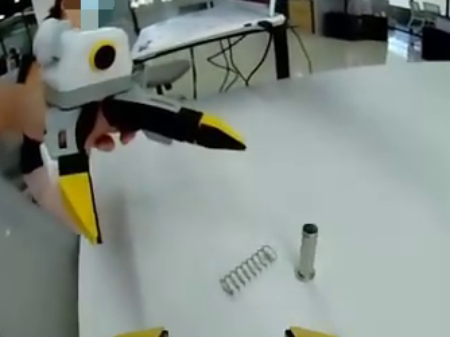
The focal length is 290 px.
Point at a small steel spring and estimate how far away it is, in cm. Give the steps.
Position in the image: (256, 263)
Endpoints: (224, 289), (274, 249)
Size in the image = √((274 − 224)² + (289 − 249)²) = 64 px
Physical size ≈ 5.7 cm
Depth = focal length × physical size ÷ size in the image = 290 × 5.7 ÷ 64 = 25.8 cm
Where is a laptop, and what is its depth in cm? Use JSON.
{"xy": [248, 4], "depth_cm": 45.5}
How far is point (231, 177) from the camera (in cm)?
34.2
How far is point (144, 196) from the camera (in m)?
0.342
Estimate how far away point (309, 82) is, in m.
0.540
